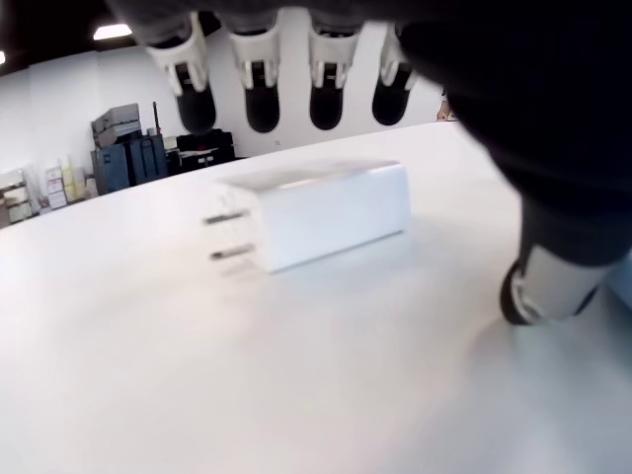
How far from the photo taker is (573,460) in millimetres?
44

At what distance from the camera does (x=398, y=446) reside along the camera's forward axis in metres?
0.059

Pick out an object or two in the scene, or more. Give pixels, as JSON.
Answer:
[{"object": "white charger", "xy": [316, 211]}]
